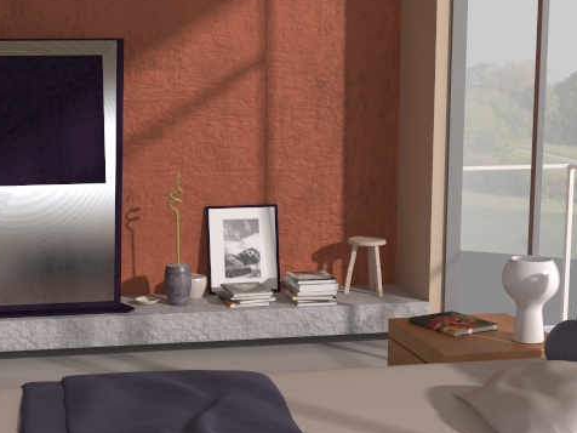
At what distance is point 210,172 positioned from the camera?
674 cm

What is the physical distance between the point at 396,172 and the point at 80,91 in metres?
2.16

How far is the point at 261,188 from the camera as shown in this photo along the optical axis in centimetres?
684

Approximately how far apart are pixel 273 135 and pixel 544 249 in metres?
17.5

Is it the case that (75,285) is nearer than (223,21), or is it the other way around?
(75,285)

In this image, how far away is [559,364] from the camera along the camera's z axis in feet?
11.3

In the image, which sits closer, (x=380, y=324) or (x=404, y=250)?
(x=380, y=324)

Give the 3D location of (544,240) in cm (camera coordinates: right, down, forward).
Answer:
(537, 52, 2332)

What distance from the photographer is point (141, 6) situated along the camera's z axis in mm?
6497

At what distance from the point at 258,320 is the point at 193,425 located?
3.15m

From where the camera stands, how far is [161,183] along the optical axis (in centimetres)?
667

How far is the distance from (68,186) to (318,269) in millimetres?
1791

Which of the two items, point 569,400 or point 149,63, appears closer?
point 569,400

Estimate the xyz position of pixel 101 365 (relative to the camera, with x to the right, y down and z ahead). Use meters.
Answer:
(-1.07, 0.85, 6.07)

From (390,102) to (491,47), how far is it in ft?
55.6

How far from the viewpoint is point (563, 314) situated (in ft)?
22.4

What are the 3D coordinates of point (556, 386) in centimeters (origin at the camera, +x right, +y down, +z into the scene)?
(79, 51, 328)

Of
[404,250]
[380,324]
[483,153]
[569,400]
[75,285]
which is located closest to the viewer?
[569,400]

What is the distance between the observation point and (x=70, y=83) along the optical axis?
6.05 meters

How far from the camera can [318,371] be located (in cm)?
399

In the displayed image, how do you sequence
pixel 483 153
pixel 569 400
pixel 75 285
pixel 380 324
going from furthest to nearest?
pixel 483 153 → pixel 380 324 → pixel 75 285 → pixel 569 400

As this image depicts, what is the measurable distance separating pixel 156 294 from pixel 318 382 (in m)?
3.05

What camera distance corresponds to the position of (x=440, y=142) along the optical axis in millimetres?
6476
